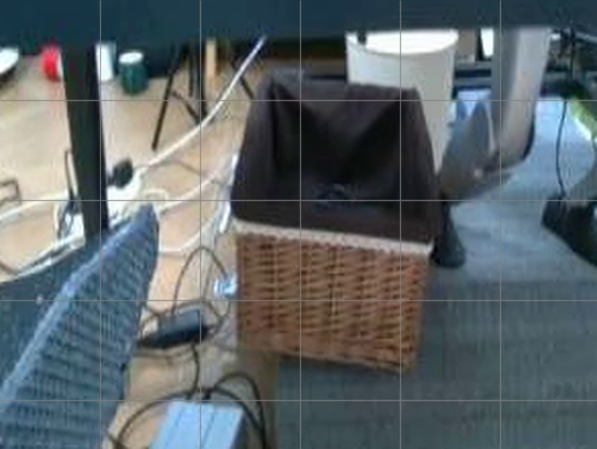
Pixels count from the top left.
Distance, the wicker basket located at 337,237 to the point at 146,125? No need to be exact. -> About 52 inches.
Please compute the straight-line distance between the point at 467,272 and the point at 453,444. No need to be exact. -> About 12 inches.
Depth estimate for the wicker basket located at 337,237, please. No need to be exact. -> About 39 inches.
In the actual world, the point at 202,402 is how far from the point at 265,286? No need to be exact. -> About 11 inches.
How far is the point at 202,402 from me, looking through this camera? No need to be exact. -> About 48 inches.
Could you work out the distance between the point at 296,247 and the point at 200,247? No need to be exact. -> About 25 inches.
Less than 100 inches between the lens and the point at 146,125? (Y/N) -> Y.
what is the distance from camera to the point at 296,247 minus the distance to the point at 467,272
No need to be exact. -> About -10 inches.
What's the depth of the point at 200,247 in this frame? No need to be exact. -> About 64 inches.
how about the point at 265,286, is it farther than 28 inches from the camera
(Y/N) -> Y.
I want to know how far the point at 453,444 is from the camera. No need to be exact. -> About 42 inches.
